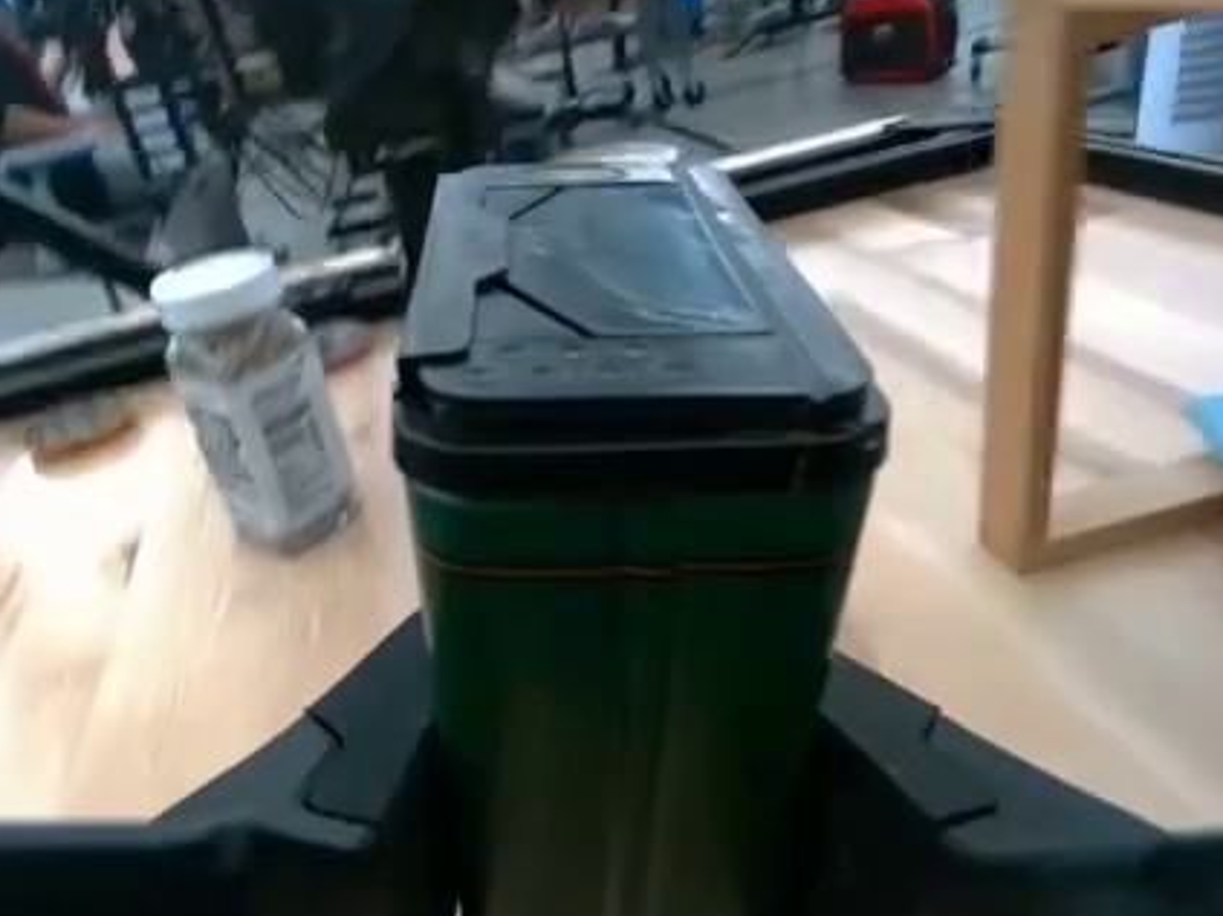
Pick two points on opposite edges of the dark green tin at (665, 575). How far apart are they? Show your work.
Real span ≈ 2.9 cm
Edges: (420, 575), (848, 575)
Apparent span = 848 - 420 = 428 px
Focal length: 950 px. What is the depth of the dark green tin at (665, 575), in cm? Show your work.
Depth = focal length * real span / apparent span = 950 * 2.9 / 428 = 6.4 cm
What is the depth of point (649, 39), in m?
4.531
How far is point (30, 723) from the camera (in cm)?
30.5
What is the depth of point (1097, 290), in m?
0.421
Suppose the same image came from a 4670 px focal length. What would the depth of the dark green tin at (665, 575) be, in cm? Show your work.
Depth = focal length * real span / apparent span = 4670 * 2.9 / 428 = 31.6 cm
